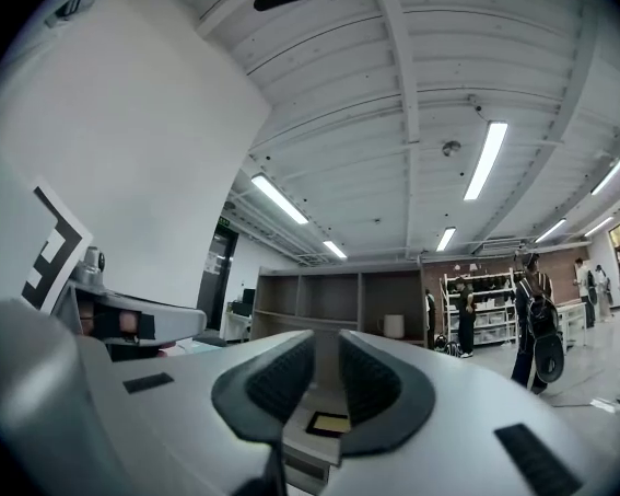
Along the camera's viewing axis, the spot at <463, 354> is 2.17 metres out.
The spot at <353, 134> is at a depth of 1.61 metres.
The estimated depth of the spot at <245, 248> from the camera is 4.12 metres.
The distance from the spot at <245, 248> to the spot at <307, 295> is 3.65 metres.
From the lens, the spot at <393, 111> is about 1.25 metres away.
